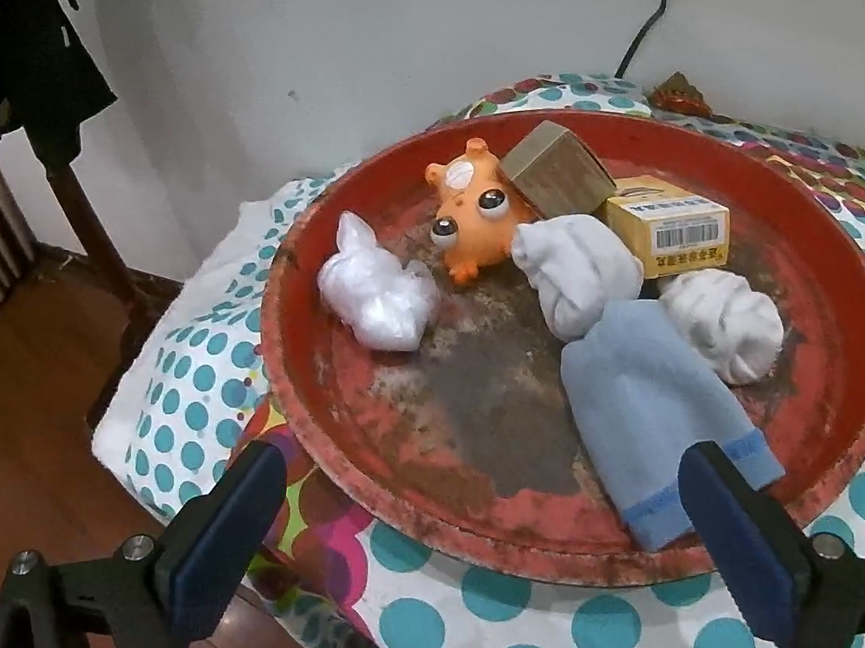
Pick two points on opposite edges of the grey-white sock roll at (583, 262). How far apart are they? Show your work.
Real span ~ 4.5 cm
Edge pixels: (534, 289), (622, 242)
Span in the image = sqrt((622 - 534)**2 + (289 - 242)**2) = 100 px
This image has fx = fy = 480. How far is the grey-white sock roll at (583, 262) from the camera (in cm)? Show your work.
Distance = focal length * real span / span in the image = 480 * 4.5 / 100 = 21.6 cm
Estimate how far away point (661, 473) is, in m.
0.15
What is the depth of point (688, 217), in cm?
20.9
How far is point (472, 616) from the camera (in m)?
0.14
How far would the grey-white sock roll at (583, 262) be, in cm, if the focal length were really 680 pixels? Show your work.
Distance = focal length * real span / span in the image = 680 * 4.5 / 100 = 30.6 cm
